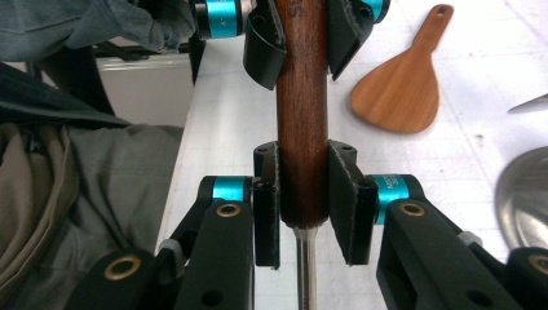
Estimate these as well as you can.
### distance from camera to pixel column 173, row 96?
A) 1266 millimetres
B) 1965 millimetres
A)

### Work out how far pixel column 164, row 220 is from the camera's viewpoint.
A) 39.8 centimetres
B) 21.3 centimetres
B)

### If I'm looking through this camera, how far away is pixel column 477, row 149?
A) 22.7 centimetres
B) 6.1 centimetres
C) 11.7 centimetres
A)

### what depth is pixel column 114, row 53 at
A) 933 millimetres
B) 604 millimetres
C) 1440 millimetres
C)

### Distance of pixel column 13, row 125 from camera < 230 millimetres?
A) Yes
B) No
B)

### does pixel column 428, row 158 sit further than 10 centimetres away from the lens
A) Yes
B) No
A)

